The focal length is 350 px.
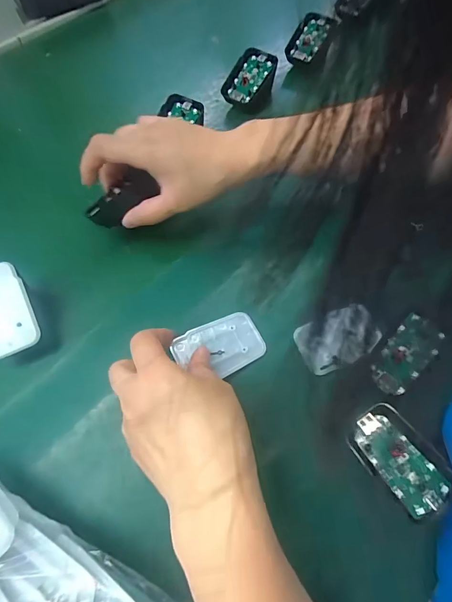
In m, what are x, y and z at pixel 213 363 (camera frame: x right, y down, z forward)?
(-0.009, 0.048, 0.275)

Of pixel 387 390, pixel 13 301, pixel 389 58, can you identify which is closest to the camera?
pixel 387 390

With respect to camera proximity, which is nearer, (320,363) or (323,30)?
(320,363)

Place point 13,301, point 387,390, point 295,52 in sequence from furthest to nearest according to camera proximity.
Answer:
point 295,52 → point 13,301 → point 387,390

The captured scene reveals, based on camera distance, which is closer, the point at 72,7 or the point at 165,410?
the point at 165,410

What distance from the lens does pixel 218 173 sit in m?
0.27

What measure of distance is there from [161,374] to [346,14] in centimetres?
55.2

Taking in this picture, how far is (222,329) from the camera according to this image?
291 mm

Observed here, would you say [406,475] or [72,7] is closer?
[406,475]

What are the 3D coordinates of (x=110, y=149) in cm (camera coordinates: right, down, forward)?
(-8.6, -11.4, 27.0)

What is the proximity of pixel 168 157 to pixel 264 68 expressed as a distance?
0.22 meters

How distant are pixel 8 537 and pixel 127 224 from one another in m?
0.23

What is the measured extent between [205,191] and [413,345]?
201mm

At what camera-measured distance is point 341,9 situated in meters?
0.47

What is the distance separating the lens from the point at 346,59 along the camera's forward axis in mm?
464

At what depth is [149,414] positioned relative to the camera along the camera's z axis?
197 millimetres

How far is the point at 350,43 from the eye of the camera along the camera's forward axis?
456mm

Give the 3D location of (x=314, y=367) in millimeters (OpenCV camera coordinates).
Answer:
(72, 53, 282)

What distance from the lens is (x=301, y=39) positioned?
0.43 metres

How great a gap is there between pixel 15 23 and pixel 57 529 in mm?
583

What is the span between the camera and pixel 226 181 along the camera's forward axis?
0.28 meters

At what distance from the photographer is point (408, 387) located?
0.26m

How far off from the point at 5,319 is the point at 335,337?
257 mm
